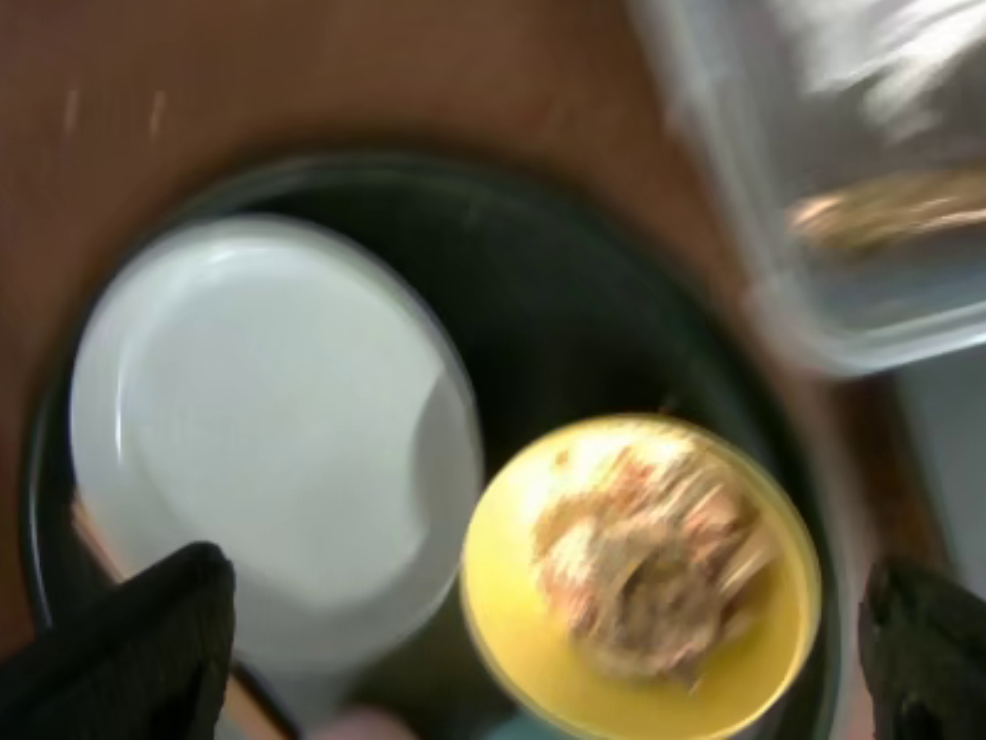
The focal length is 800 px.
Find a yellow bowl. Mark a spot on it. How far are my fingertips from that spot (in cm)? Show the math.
Where the fingertips would meet: pixel (539, 588), depth ≈ 9.5 cm
Yellow bowl: pixel (593, 704), depth ≈ 30.7 cm
Forward = object depth - fingertip depth = 30.7 - 9.5 = 21.2 cm
Right of the fingertips ≈ 2.0 cm
Down from the fingertips ≈ 12.3 cm
Straight-line distance = sqrt(forward^2 + right^2 + down^2) = sqrt(21.2^2 + 2.0^2 + 12.3^2) = 24.6 cm
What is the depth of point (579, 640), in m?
0.316
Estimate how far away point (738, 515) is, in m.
0.291
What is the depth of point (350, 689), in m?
0.358
